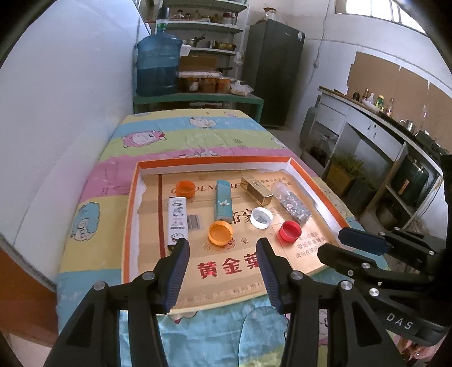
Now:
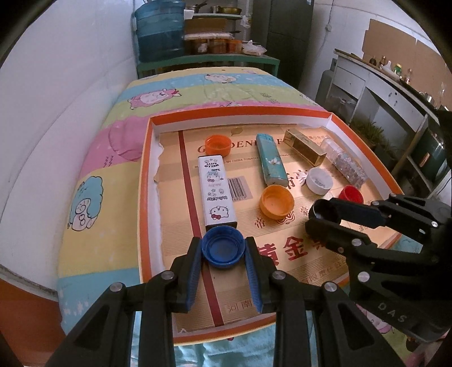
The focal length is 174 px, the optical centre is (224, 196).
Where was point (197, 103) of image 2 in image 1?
[177, 148]
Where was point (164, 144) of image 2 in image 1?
[147, 184]
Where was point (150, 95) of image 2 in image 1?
[141, 135]
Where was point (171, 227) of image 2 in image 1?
[146, 245]
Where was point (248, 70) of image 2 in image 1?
[229, 113]
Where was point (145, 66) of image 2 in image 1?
[141, 100]
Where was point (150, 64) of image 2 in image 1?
[145, 98]
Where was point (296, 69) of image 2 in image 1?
[283, 105]
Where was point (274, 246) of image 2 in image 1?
[215, 263]
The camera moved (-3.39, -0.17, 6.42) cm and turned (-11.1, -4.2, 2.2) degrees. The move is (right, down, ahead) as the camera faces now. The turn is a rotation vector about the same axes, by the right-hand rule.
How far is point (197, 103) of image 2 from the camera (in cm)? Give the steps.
In image 1: (177, 148)
Lens distortion: too large to triangulate
Estimated depth ≈ 28.1 cm
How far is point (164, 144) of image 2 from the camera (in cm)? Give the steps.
In image 1: (147, 184)
Lens distortion: too large to triangulate
Estimated depth ≈ 20.1 cm
